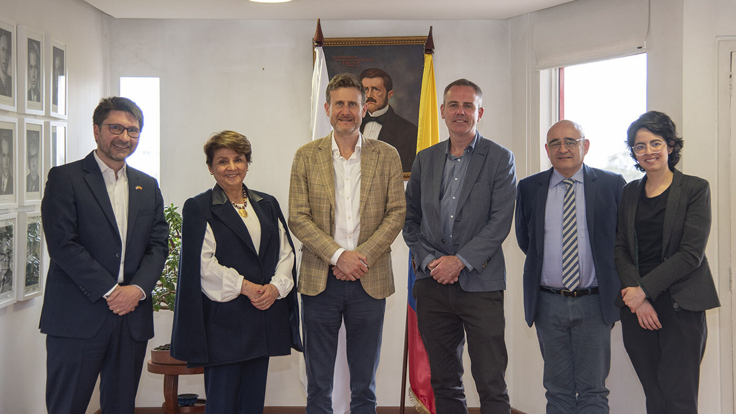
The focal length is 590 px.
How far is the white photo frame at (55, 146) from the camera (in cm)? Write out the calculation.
Opposite edges: (55, 121), (55, 166)
Actual span ≈ 27.5 cm
Apparent span = 166 - 121 = 45 px
Distance from the camera = focal length * actual span / apparent span = 590 * 27.5 / 45 = 360.6 cm
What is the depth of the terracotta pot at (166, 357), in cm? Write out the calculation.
Opposite edges: (149, 361), (186, 362)
Actual span ≈ 24.0 cm
Apparent span = sqrt((186 - 149)^2 + (362 - 361)^2) = 37 px
Distance from the camera = focal length * actual span / apparent span = 590 * 24.0 / 37 = 382.7 cm
